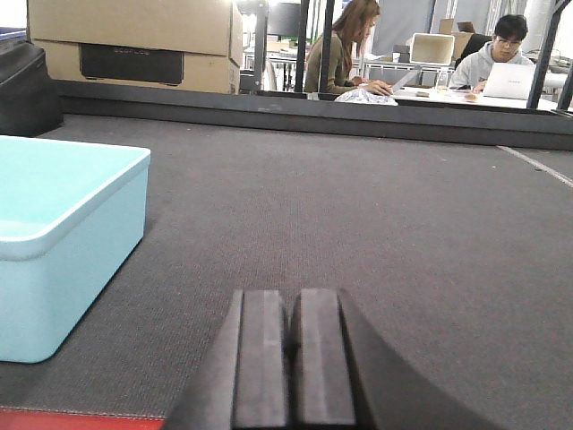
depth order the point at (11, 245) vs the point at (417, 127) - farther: The point at (417, 127)
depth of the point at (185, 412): 7.2 centimeters
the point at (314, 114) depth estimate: 106.7 centimeters
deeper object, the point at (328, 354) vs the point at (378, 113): The point at (378, 113)
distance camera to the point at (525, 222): 64.4 centimeters
